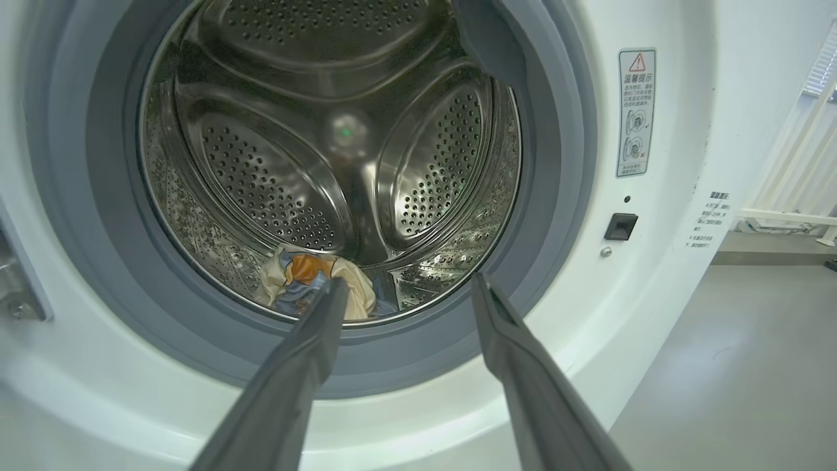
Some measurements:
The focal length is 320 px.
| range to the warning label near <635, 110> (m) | 0.19 |
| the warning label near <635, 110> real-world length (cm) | 7 |
